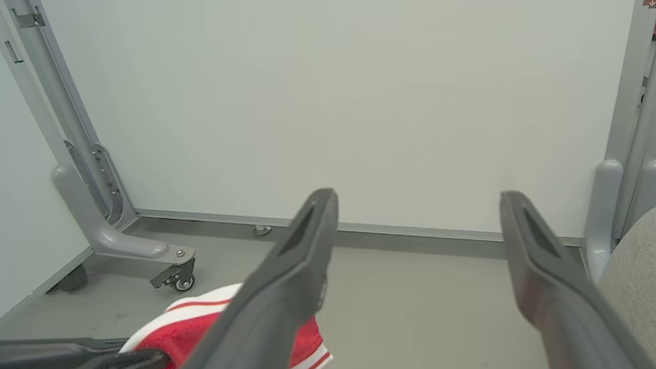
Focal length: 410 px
Input: What is the distance between the camera and point <133, 103>? Use cm. Format: JSON
Output: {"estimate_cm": 82.9}
Input: What is the distance between the camera and point <532, 227>? Use cm. Format: JSON
Output: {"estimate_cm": 8.8}
Input: What is the distance between the camera and point <520, 278>? Use cm. Format: JSON
Output: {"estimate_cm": 8.3}
Input: What is the distance between the camera and point <487, 186>? Use cm. Format: JSON
Output: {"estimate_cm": 66.6}
Input: What is the distance between the camera and point <149, 101>? Use cm. Format: JSON
Output: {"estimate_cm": 81.4}
